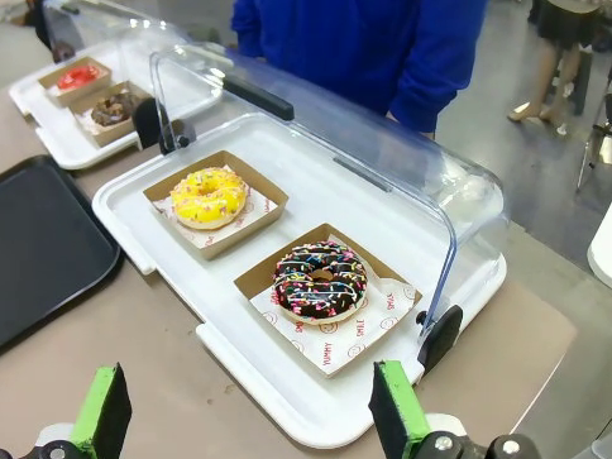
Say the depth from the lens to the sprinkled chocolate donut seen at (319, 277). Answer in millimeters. It's roughly 445 mm from the lens.
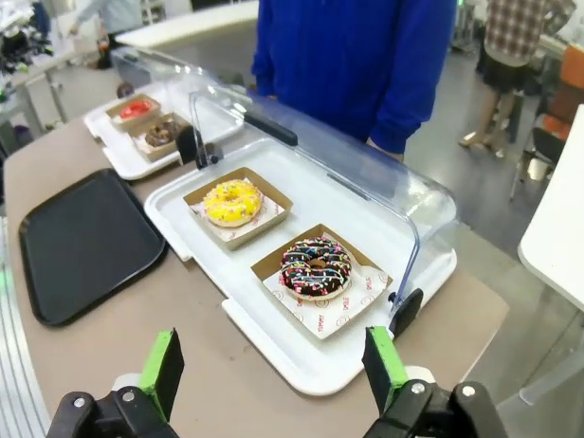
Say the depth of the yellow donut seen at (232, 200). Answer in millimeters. It's roughly 562 mm from the lens.
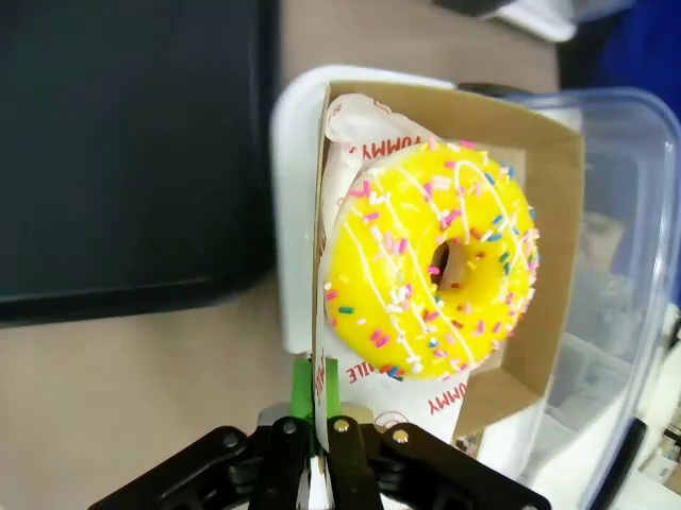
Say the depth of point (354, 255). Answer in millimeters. It's roughly 110 mm from the lens.
